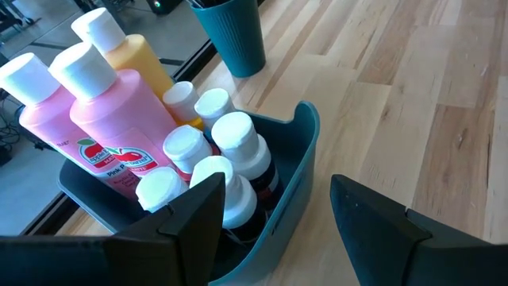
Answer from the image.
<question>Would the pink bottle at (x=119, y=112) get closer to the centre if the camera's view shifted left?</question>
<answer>yes</answer>
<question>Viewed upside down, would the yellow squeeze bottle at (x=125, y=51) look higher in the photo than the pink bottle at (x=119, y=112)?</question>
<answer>no</answer>
